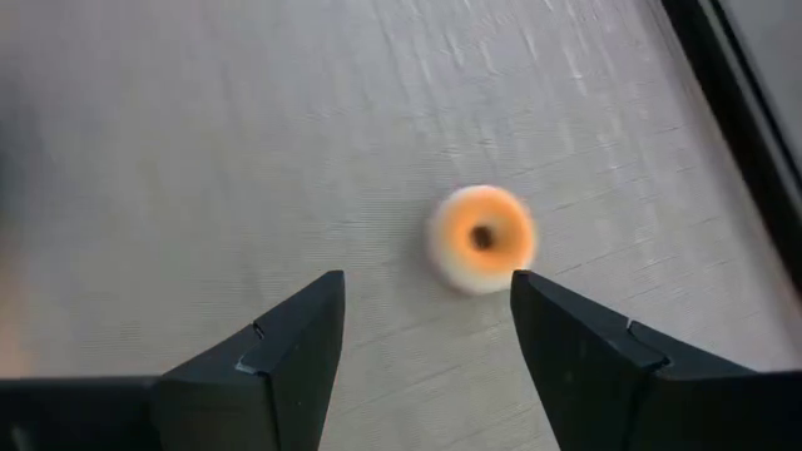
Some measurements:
Question: Please report the left/right offset of the tiny orange donut seen at (480, 238) from the gripper. Measure in cm. No need to be exact.
Answer: Right 3 cm.

Question: Tell me the distance between the camera and the tiny orange donut seen at (480, 238). Measure in cm. No need to be exact.
Answer: 19 cm.

